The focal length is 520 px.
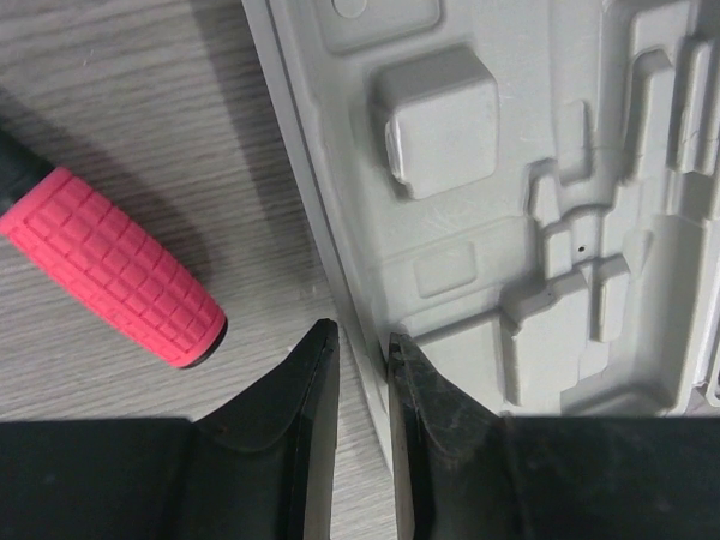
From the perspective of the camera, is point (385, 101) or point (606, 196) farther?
point (606, 196)

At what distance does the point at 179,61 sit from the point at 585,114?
4.12 inches

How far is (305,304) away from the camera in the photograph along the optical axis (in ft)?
0.52

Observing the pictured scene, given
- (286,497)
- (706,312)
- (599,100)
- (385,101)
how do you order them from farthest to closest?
(706,312), (599,100), (385,101), (286,497)

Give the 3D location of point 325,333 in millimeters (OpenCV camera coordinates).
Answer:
(-9, 16, 131)

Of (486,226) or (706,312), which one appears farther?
(706,312)

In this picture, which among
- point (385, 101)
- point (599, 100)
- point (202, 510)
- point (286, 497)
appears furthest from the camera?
point (599, 100)

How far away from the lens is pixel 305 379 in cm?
9.9

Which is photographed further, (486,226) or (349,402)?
(349,402)

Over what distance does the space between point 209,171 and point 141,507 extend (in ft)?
0.36

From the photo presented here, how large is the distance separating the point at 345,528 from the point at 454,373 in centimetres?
10.0

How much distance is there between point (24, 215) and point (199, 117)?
4.3cm

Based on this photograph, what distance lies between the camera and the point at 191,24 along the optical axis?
0.11 metres

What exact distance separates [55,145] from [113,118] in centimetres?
1.4

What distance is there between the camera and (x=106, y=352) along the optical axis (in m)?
0.15

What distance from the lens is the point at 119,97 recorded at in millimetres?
118

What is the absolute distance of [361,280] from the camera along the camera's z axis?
0.14 metres

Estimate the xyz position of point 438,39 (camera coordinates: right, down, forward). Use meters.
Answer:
(0.018, -0.054, 0.121)

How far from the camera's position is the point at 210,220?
5.42 inches

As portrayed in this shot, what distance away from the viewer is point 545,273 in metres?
0.16

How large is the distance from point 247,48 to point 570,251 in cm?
10.8

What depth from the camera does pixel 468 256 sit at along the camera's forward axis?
0.507 feet

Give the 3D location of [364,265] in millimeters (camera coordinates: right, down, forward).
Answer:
(1, -1, 143)
